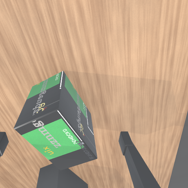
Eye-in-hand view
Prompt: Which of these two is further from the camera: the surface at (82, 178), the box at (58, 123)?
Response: the surface at (82, 178)

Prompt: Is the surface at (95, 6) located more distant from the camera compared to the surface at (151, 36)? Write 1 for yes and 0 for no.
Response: 0

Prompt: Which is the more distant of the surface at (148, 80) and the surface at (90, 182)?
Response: the surface at (90, 182)

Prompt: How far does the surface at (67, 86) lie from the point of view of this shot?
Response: around 13.9 cm

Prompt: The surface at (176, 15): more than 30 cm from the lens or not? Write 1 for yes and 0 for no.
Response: 0

